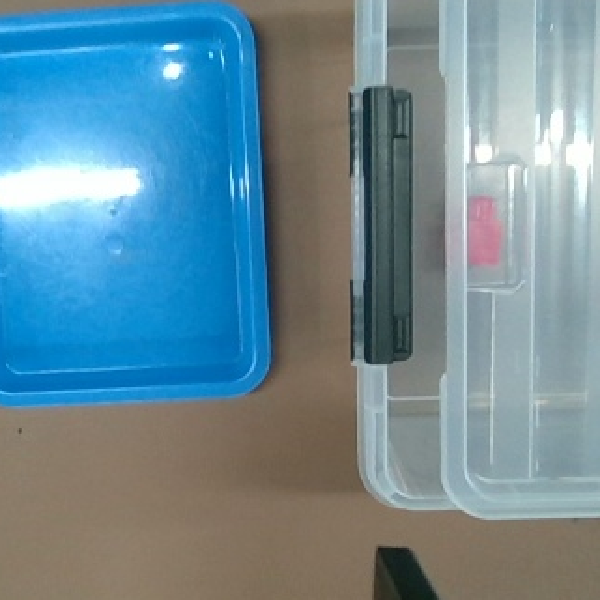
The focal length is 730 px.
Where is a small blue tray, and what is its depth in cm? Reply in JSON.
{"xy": [101, 126], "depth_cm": 63.3}
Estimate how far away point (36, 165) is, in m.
0.639
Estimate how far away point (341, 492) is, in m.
0.667
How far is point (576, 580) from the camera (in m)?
0.670
